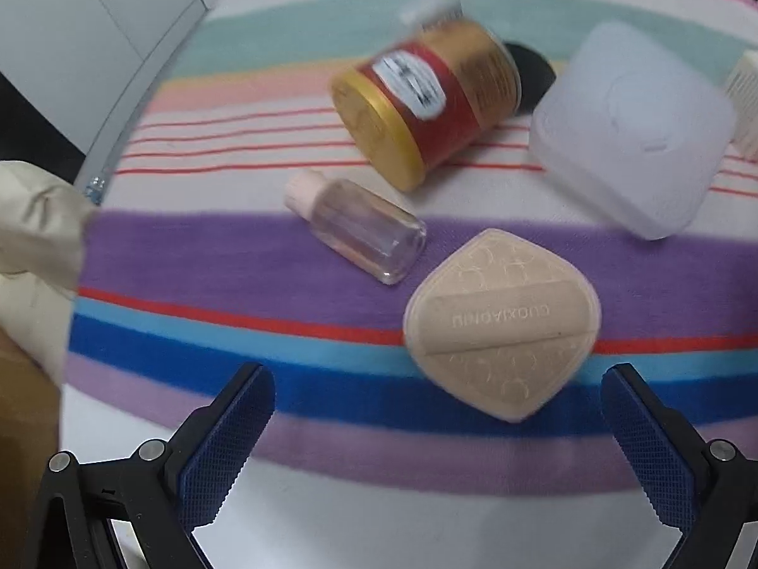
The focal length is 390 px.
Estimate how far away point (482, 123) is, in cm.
15.1
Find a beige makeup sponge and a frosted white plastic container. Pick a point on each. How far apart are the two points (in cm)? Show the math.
Beige makeup sponge: pixel (501, 324), depth ≈ 13.0 cm
Frosted white plastic container: pixel (633, 129), depth ≈ 13.7 cm
Gap across the image ≈ 9.4 cm
Depth gap = 13.7 - 13.0 = 0.7 cm
Distance = sqrt(gap across the image^2 + depth gap^2) = sqrt(9.4^2 + 0.7^2) = 9.4 cm
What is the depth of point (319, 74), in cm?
20.6
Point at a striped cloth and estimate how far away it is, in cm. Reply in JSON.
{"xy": [200, 246], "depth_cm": 16.8}
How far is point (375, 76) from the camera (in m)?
0.13
